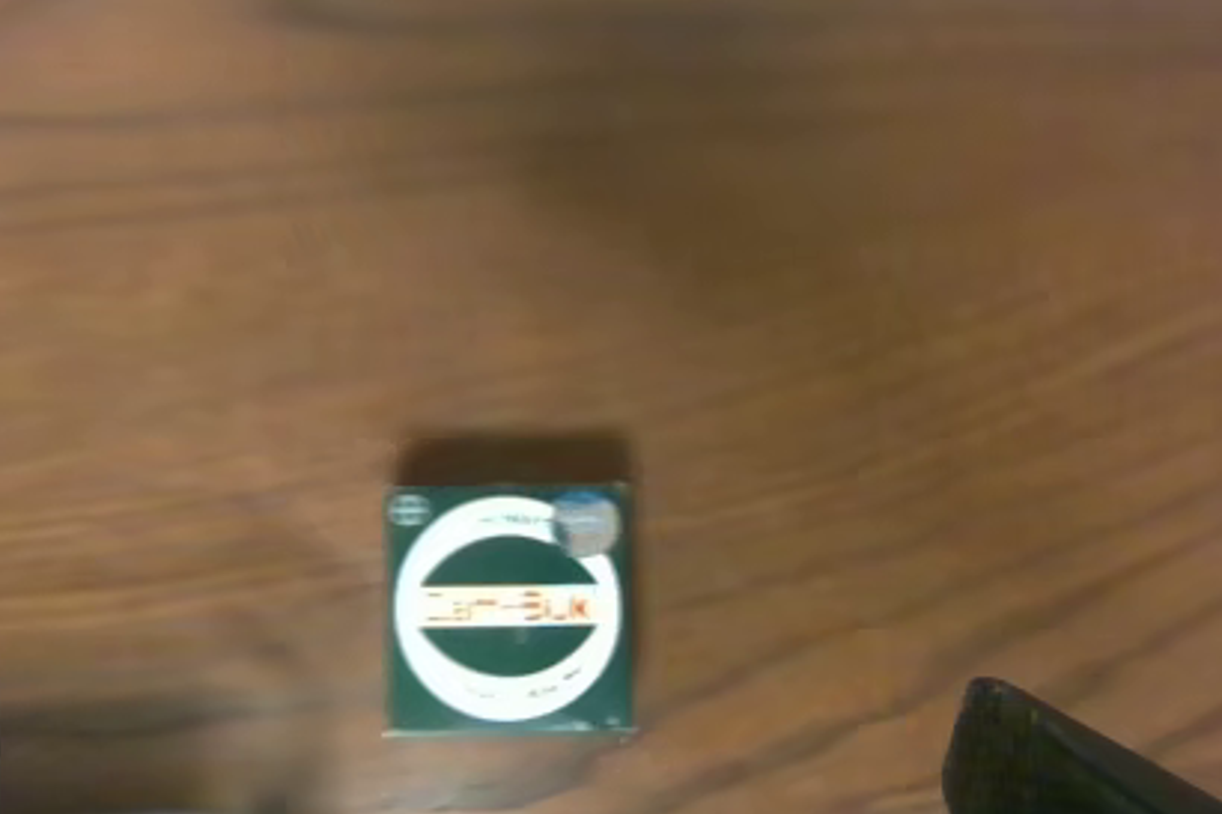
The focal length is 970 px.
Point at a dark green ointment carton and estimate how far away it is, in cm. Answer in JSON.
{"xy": [508, 553], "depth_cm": 24.6}
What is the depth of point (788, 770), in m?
0.262
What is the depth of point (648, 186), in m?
0.282
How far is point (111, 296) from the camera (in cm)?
28.7
